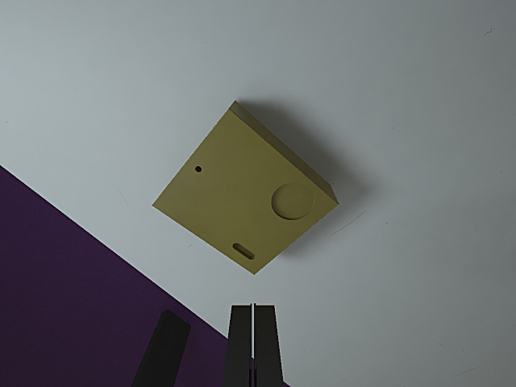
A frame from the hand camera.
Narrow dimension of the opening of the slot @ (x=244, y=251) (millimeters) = 7 mm
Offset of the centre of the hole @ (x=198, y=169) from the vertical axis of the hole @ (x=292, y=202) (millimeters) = 73 mm
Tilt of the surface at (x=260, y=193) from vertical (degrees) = 90 deg
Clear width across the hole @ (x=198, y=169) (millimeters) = 5 mm
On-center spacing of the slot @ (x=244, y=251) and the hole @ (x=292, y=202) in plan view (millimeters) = 61 mm
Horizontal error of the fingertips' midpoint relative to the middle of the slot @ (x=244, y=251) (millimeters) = 27 mm
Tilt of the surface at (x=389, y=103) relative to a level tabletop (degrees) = 0 deg
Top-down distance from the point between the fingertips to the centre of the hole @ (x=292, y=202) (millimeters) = 35 mm
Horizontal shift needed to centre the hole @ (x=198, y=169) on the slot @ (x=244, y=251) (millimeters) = 80 mm
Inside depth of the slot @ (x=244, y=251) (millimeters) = 4 mm
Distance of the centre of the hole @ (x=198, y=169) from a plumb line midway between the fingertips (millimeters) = 66 mm
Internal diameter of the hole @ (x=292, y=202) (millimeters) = 32 mm
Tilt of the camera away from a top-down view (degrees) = 28 deg
